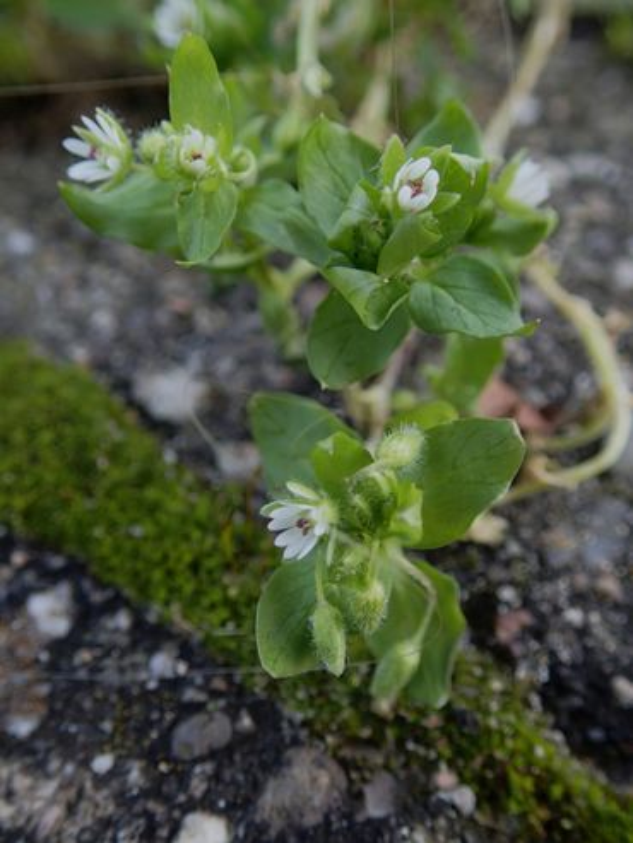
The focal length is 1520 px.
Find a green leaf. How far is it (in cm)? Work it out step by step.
Pixel: (435, 638)
Edges: (418, 561), (430, 707)
Span in the image = √((430 − 418)² + (707 − 561)²) = 146 px
True span ≈ 1.5 cm
Depth = focal length × true span ÷ span in the image = 1520 × 1.5 ÷ 146 = 15.6 cm
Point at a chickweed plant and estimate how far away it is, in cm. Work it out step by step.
Pixel: (363, 322)
Edges: (307, 4), (445, 696)
Span in the image = √((445 − 307)² + (696 − 4)²) = 706 px
True span ≈ 7.0 cm
Depth = focal length × true span ÷ span in the image = 1520 × 7.0 ÷ 706 = 15.1 cm
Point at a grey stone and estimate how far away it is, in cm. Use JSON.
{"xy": [301, 790], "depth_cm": 15.2}
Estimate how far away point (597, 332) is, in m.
0.189
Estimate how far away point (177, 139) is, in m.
0.147
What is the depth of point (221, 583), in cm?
16.8
